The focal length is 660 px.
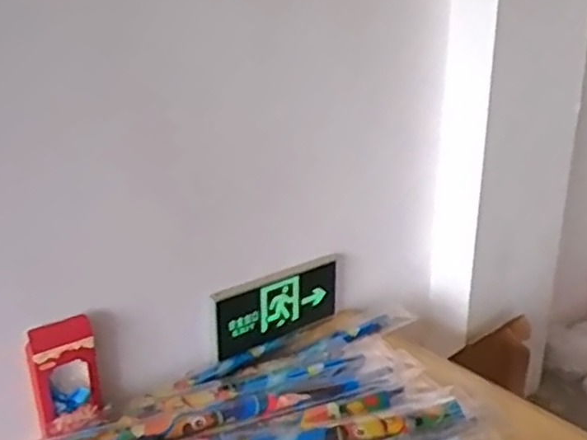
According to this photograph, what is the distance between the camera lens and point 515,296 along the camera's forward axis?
2.24 metres

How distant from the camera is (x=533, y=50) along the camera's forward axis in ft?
6.53

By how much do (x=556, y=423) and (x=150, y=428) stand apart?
75.8 cm

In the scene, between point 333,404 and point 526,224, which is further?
point 526,224

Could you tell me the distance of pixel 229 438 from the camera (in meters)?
1.10

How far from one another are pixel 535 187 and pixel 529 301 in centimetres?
44.2

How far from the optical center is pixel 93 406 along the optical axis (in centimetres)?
123.4

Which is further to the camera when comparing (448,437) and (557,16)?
(557,16)

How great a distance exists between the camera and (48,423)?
1.19 meters

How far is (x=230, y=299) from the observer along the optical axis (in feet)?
4.88

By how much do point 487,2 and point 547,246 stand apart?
891 millimetres

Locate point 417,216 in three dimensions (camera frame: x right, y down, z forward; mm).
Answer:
(414, -12, 2194)

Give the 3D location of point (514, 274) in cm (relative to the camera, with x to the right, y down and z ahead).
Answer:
(73.5, 18.3, 218.6)

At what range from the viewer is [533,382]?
2.69 meters

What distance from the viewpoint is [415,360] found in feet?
4.82

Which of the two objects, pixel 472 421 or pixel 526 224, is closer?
pixel 472 421

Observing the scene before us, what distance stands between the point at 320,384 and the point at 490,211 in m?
0.99

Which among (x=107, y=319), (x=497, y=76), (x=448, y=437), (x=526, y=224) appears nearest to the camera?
(x=448, y=437)

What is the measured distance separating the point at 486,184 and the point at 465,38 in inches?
17.16

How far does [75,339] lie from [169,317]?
32.5 centimetres

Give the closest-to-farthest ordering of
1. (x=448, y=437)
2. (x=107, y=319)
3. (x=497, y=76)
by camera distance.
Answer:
(x=448, y=437)
(x=107, y=319)
(x=497, y=76)

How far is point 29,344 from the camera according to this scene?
3.752ft

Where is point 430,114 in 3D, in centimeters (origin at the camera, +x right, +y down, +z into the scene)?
(43.5, -33.5, 208.4)
